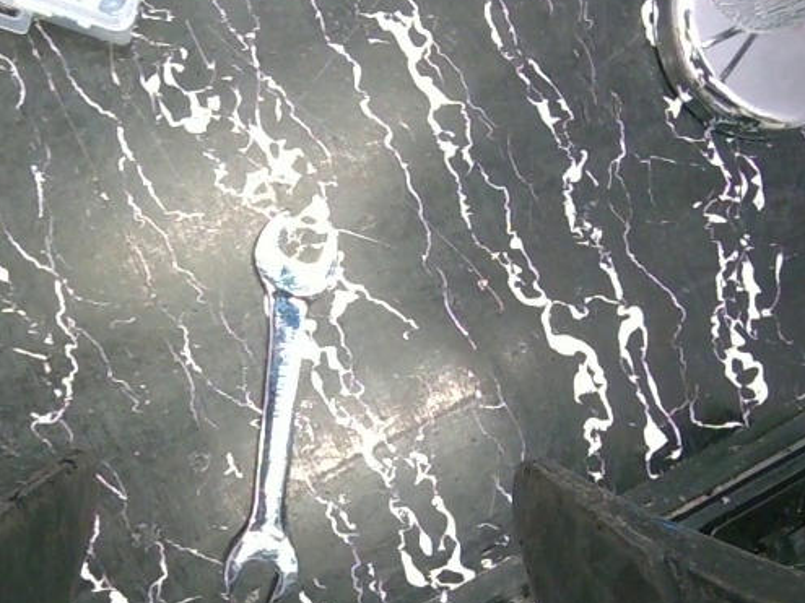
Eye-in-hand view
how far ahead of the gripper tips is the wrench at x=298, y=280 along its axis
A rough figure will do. Approx. 22 centimeters.
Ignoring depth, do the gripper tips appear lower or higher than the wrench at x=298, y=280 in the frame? Lower.
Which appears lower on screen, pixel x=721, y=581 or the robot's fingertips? Pixel x=721, y=581.
